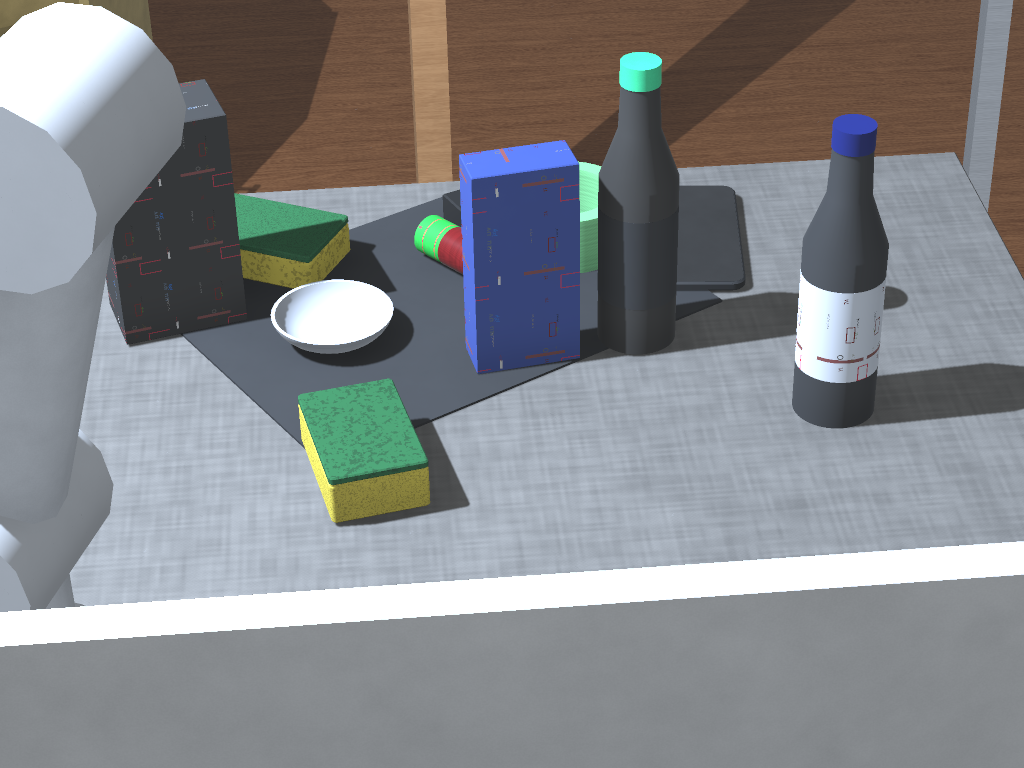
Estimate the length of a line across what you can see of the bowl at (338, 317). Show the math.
Real span: about 9.2 cm
Edge pixels: (271, 317), (391, 317)
Span in pixels = 391 - 271 = 120 px
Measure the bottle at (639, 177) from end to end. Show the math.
Real span: about 23.6 cm
Edge pixels: (639, 52), (639, 354)
Span in pixels = 354 - 52 = 302 px
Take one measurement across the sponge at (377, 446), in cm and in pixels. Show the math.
Real span: about 7.6 cm
Edge pixels: (310, 460), (418, 439)
Span in pixels = sqrt((418 - 310)^2 + (460 - 439)^2) = 110 px
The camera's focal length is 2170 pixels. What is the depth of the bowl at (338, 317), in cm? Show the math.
Depth = focal length * real span / span in pixels = 2170 * 9.2 / 120 = 166.4 cm
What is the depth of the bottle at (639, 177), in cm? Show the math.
Depth = focal length * real span / span in pixels = 2170 * 23.6 / 302 = 169.6 cm
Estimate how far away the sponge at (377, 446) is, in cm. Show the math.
Depth = focal length * real span / span in pixels = 2170 * 7.6 / 110 = 149.9 cm
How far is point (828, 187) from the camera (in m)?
1.487
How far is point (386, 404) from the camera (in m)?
1.532
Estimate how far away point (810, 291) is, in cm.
151.8
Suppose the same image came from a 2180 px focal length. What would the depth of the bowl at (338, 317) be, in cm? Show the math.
Depth = focal length * real span / span in pixels = 2180 * 9.2 / 120 = 167.1 cm
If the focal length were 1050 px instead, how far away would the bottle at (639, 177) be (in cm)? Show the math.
Depth = focal length * real span / span in pixels = 1050 * 23.6 / 302 = 82.1 cm
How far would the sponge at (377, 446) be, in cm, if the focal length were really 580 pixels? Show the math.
Depth = focal length * real span / span in pixels = 580 * 7.6 / 110 = 40.1 cm
